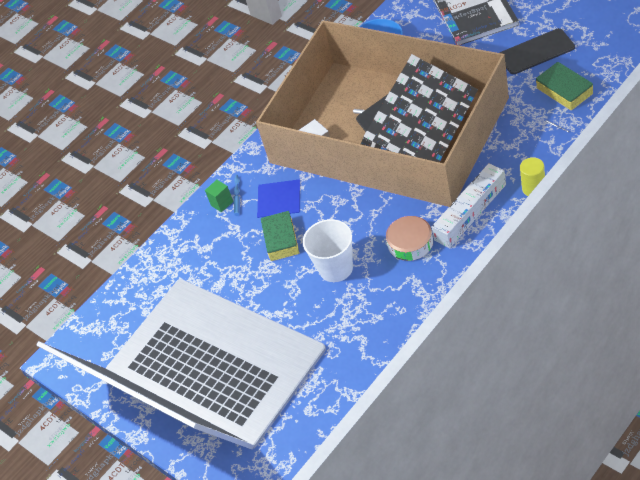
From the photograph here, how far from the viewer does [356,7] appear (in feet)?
13.161

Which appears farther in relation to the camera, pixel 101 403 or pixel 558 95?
pixel 558 95

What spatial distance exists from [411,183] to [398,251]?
15.1 centimetres

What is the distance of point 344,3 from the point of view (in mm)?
4035

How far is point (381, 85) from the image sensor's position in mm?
2604

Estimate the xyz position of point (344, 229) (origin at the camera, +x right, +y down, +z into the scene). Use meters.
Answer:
(0.045, -0.019, 2.283)

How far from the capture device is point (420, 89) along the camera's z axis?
2439 millimetres

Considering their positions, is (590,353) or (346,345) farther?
(590,353)

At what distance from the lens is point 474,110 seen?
2347 millimetres

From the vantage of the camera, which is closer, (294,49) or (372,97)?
(372,97)

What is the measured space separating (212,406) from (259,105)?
178.3cm

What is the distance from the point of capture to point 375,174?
7.859 feet

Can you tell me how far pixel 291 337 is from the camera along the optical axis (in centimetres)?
223.6

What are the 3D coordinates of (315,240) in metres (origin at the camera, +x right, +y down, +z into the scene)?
(-0.008, 0.001, 2.304)

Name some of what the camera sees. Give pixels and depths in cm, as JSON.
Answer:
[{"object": "box", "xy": [420, 112], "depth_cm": 241.3}, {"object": "block", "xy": [219, 195], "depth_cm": 244.2}]

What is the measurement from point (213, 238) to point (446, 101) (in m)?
0.526

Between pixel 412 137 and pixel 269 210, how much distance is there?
314mm

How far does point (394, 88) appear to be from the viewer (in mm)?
2427
